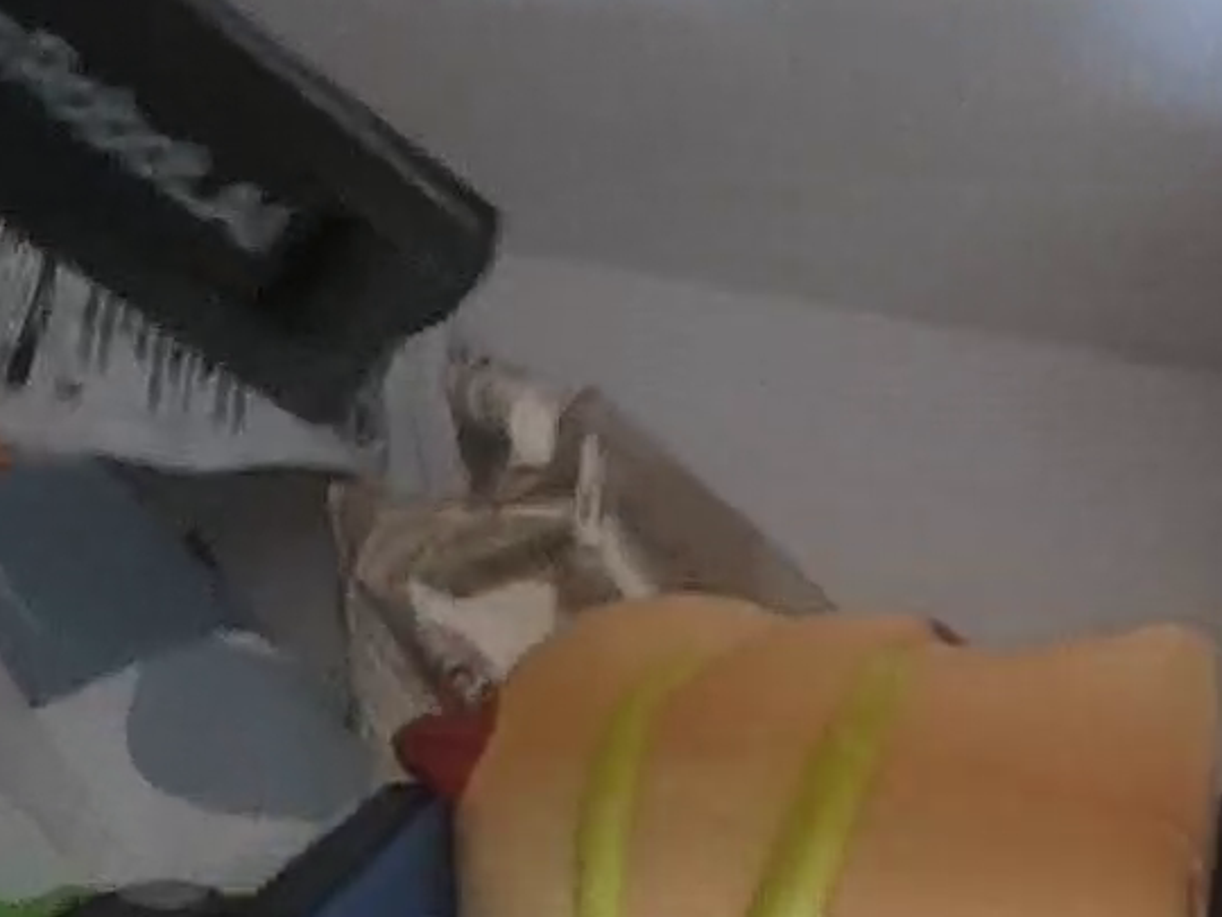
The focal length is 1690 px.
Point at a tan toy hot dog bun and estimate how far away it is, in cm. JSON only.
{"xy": [831, 884], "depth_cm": 11.5}
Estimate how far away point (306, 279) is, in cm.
11.3
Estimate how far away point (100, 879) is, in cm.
18.2
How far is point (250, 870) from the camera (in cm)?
19.3
